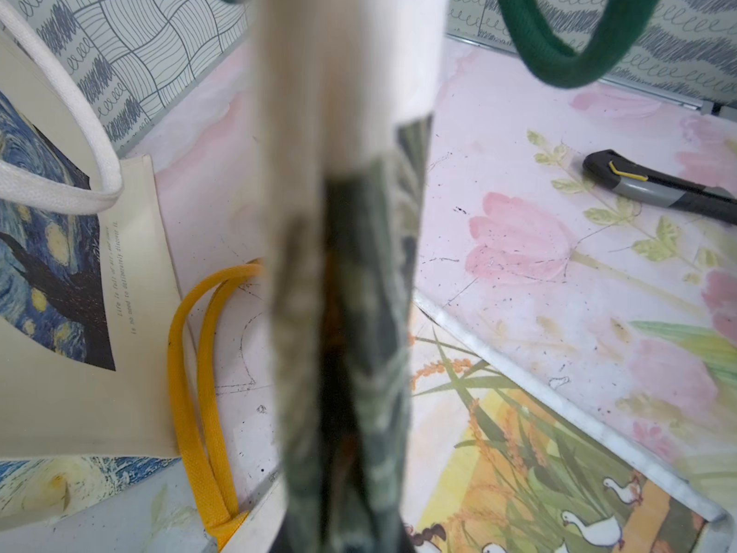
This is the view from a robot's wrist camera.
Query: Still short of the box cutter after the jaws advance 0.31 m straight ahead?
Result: no
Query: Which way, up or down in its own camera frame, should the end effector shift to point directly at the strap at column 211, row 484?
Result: down
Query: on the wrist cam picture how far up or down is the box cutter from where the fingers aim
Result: 0.017 m up
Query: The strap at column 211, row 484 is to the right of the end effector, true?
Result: no
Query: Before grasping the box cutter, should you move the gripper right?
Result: yes
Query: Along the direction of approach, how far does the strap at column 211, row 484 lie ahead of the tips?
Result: about 0.085 m
